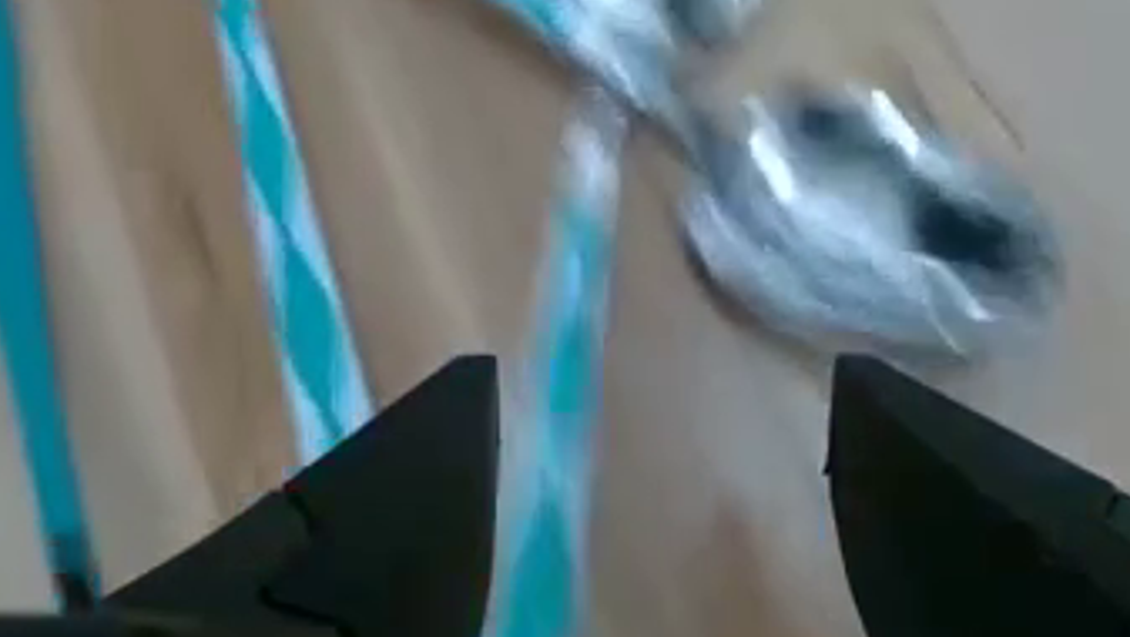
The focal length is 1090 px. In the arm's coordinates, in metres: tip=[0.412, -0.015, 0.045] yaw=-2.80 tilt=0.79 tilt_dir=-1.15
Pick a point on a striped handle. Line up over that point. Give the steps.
Striped handle: at (558, 450)
Spot straight below the gripper: (670, 479)
Offset right in the picture ≈ -0.016 m
Offset up in the picture ≈ 0.003 m
Picture right, in the arm's axes = (cos(yaw), sin(yaw)) = (cos(-2.80), sin(-2.80)) = (-0.942, -0.335)
Picture up, in the arm's axes = (-sin(yaw), cos(yaw)) = (0.335, -0.942)
Move = offset right × picture right + offset up × picture up = -0.016 × (-0.942, -0.335) + 0.003 × (0.335, -0.942) = (0.016, 0.003) m
New position = tip + move = (0.412, -0.015) + (0.016, 0.003) = (0.428, -0.012) m
Length of the move = √(0.016² + 0.003²) = 0.016 m
Lined up to begin with (within 0.02 m)? 0.016 < 0.02, so yes
